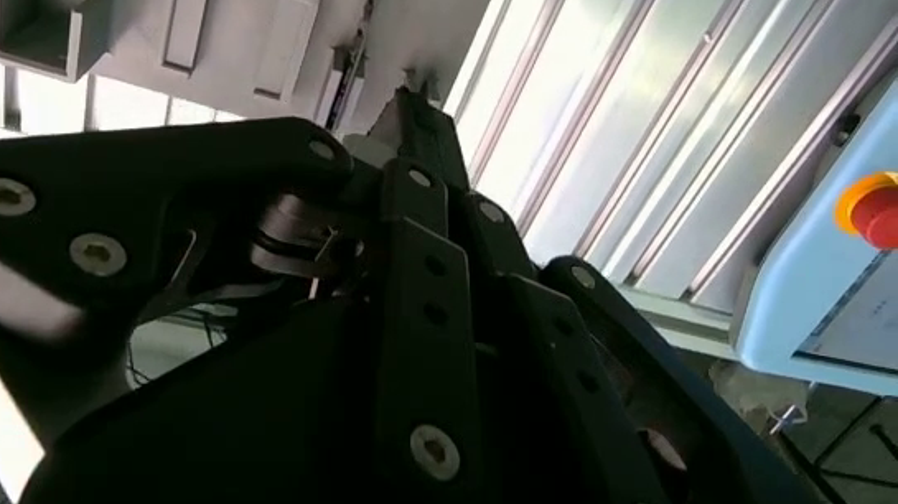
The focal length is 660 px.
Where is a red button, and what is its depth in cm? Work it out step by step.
Location: (874, 216)
Edge pixels: (874, 190), (874, 246)
Size in the image = 246 − 190 = 56 px
Actual size ≈ 2.6 cm
Distance from the camera = focal length × actual size ÷ size in the image = 660 × 2.6 ÷ 56 = 30.6 cm
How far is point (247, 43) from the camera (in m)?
0.302
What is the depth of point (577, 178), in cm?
35.0
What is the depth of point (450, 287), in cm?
9.5
